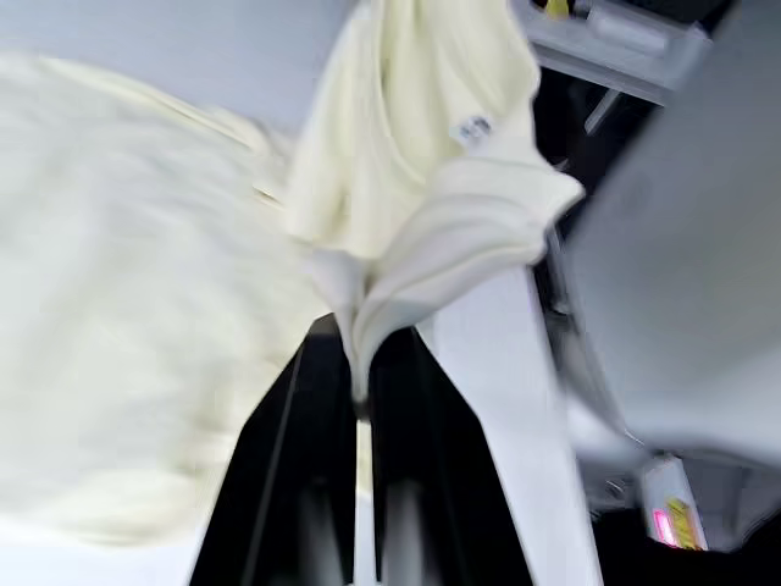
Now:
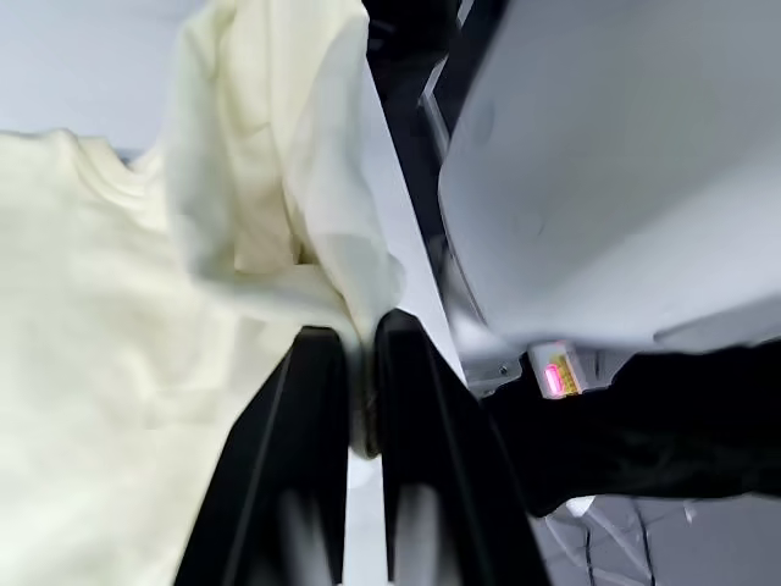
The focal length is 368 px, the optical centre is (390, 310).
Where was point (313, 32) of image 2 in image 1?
[511, 101]
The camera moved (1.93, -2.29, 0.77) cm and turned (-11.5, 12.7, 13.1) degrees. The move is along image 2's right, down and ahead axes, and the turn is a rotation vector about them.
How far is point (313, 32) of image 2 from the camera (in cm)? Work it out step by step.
Match in image 1: (511, 101)
Lens distortion: small
With the camera's turn undone = (511, 101) rotated by (11.5, -12.7, -13.1) degrees = (373, -17)
Parallax in x = 373 − 313 = 60 px
Pixels from centre = 373 − 390 = -17 px
Depth = (focal length × move right − pixels from centre × move ahead) / parallax = (368 × 1.93 − (-17) × 0.77) / 60 = (710.24 − (-13.09)) / 60 = 723.33 / 60 = 12.1 cm
